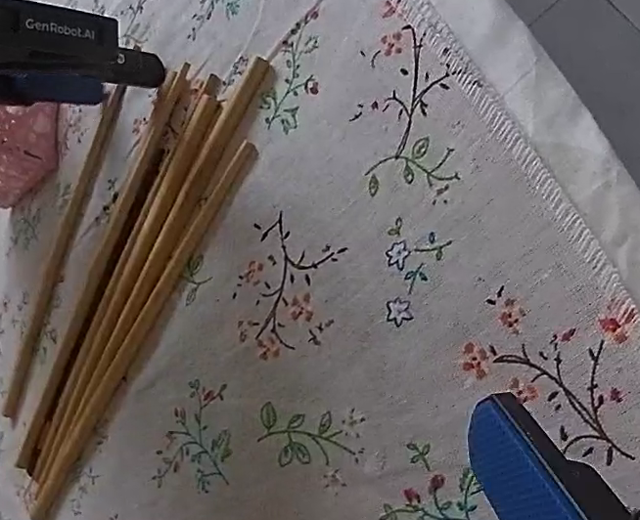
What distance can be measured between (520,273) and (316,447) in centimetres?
8.9

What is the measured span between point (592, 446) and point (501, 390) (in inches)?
1.26

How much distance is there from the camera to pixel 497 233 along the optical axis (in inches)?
6.81

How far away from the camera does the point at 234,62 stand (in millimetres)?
264

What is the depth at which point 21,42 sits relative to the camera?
0.198 m

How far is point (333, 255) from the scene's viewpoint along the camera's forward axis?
0.212 meters

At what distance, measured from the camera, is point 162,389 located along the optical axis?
0.251m

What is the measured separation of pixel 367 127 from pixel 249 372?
0.330ft

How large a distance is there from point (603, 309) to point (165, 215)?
19.2 centimetres

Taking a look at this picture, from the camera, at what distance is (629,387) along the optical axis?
0.140 metres

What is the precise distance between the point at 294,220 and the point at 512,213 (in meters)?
0.087

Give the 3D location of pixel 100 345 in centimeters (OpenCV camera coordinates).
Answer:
(-10.5, 4.2, 27.6)

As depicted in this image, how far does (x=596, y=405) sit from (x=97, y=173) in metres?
0.274

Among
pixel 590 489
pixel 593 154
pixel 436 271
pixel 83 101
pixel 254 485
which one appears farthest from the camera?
pixel 83 101

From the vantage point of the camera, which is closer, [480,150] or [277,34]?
[480,150]

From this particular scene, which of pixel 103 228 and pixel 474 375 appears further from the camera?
pixel 103 228

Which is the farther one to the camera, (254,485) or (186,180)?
(186,180)

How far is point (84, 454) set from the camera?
0.276 meters

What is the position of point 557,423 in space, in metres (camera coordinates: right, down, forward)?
(0.066, 0.045, 0.153)

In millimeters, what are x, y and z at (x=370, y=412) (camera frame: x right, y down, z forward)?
(17, 49, 191)

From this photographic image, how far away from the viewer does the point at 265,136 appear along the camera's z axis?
243mm

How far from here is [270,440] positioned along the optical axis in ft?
0.696

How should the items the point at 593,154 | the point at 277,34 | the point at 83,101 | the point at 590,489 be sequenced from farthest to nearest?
the point at 83,101
the point at 277,34
the point at 593,154
the point at 590,489
